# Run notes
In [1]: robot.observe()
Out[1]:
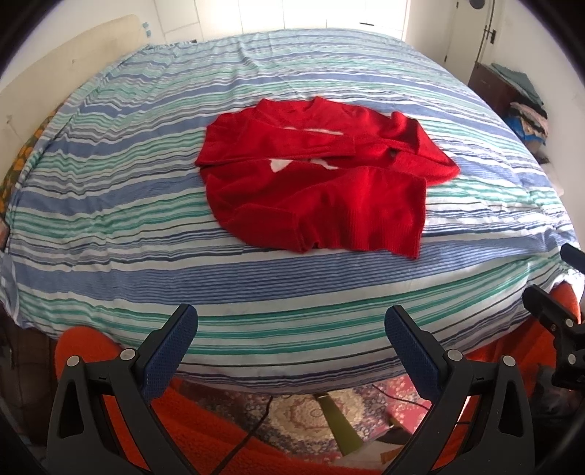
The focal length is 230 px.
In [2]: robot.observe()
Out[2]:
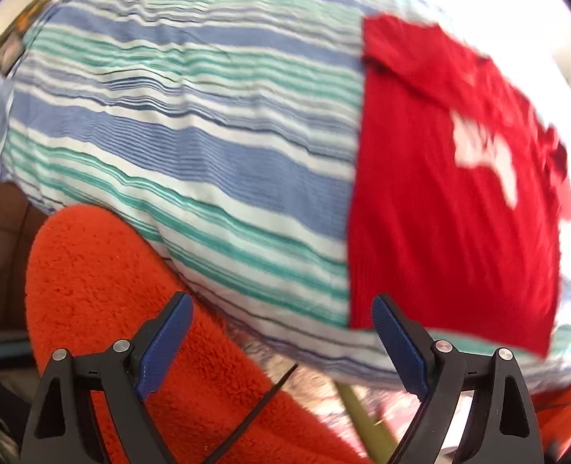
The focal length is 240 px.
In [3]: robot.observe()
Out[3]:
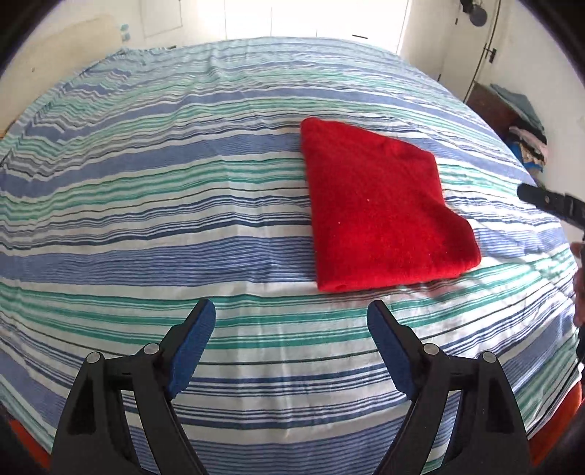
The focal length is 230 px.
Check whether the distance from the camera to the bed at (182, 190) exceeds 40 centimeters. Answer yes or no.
No
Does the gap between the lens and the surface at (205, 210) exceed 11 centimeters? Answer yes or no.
Yes
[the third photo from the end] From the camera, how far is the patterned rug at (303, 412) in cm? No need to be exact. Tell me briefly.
The depth is 57 centimeters.
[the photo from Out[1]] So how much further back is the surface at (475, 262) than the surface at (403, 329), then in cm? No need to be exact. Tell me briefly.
Depth difference is 16 centimeters.
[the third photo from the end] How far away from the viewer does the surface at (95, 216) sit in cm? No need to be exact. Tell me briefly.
36 centimeters or so.
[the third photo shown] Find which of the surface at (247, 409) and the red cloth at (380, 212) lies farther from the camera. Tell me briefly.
It would be the red cloth at (380, 212).
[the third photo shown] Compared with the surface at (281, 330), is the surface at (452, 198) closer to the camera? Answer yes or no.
No
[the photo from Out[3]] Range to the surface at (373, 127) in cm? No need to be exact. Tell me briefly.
Roughly 35 centimeters from the viewpoint.
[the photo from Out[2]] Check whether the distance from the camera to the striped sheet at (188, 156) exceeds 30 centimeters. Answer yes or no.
No
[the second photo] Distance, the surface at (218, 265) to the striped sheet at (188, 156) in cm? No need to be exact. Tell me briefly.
They're about 9 centimeters apart.
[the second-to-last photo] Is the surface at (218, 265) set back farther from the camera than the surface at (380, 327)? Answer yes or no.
Yes
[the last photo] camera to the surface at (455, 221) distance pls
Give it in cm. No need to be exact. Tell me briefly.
Close to 20 centimeters.
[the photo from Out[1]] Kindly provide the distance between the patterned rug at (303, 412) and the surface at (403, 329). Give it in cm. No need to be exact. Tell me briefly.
About 69 centimeters.
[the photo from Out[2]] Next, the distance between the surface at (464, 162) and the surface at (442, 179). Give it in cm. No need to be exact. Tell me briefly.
They're about 5 centimeters apart.
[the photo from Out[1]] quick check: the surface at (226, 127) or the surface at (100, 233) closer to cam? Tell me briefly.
The surface at (100, 233) sits closer.
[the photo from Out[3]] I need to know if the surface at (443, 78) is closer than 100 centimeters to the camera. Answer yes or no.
No
